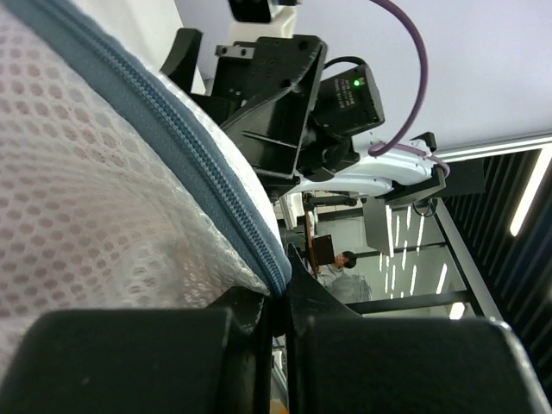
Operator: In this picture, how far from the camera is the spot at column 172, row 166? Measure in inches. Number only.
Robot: 3.3
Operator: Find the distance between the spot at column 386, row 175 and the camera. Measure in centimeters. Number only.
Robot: 51.1
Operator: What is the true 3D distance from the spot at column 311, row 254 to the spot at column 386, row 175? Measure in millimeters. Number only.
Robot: 2843
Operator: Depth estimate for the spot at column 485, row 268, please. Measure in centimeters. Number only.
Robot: 354.6
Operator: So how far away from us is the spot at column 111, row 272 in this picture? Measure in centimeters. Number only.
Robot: 11.7
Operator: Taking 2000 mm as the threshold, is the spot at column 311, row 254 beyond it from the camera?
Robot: yes
